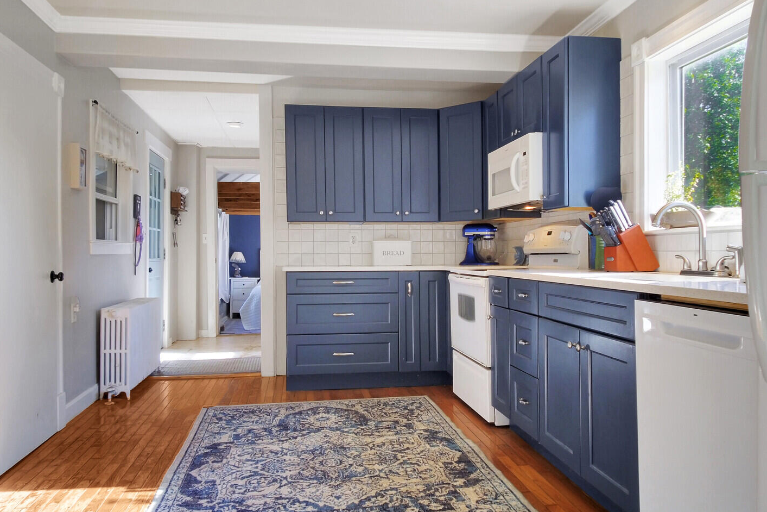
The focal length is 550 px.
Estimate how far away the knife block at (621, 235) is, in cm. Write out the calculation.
Edges: (609, 199), (645, 272)
True size ~ 40.5 cm
Apparent size = sqrt((645 - 609)**2 + (272 - 199)**2) = 81 px
Distance = focal length * true size / apparent size = 550 * 40.5 / 81 = 275.0 cm
